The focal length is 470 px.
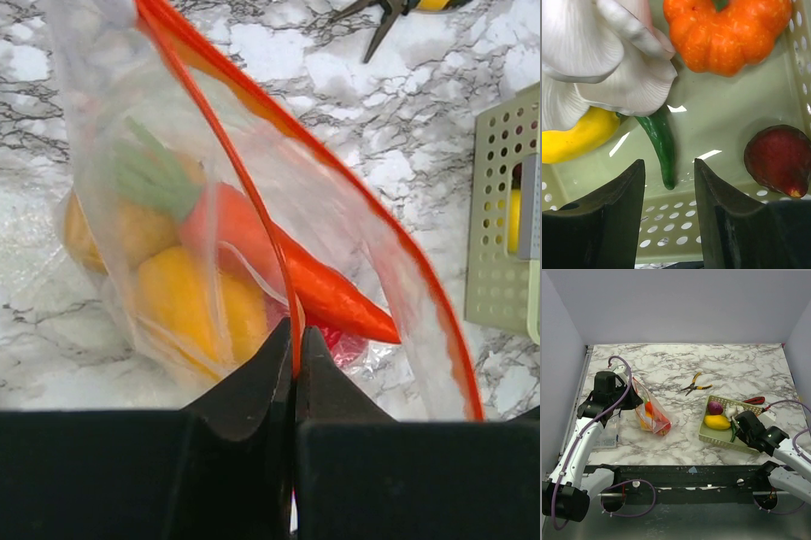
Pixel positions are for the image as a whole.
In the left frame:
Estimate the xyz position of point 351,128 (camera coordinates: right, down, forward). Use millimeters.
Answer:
(65, -113, 373)

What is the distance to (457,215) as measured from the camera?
412mm

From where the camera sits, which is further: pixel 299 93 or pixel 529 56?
pixel 529 56

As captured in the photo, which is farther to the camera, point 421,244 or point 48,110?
point 421,244

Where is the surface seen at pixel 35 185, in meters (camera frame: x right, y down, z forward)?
(-0.141, -0.051, 0.300)

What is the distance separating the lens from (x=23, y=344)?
0.30 meters

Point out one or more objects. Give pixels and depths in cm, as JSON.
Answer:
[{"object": "carrot", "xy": [327, 299], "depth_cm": 25.3}]

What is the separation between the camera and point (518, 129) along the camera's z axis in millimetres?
360

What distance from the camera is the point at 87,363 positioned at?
31.1cm

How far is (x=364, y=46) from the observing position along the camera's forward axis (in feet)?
1.23

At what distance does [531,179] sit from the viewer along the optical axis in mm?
338

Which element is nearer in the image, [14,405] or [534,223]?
[14,405]

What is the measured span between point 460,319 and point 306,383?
0.36 metres

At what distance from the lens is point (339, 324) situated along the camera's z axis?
26.0cm

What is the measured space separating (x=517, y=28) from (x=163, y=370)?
17.52 inches

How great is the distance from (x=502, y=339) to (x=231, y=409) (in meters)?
0.42

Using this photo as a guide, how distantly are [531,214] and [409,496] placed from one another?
36.3cm

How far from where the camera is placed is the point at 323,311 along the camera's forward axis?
255 millimetres
